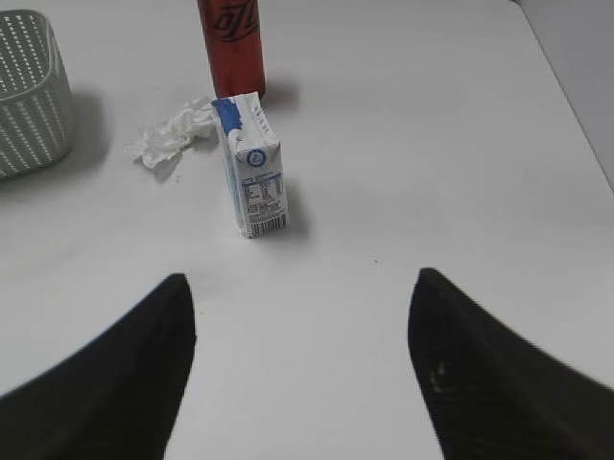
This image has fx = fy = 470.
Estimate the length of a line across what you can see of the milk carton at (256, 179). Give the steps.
Physical size ≈ 11.4 cm
Endpoints: (240, 94), (267, 232)
Apparent size = √((267 − 240)² + (232 − 94)²) = 141 px
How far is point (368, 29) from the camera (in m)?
0.597
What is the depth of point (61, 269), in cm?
38.2
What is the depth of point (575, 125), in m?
0.482
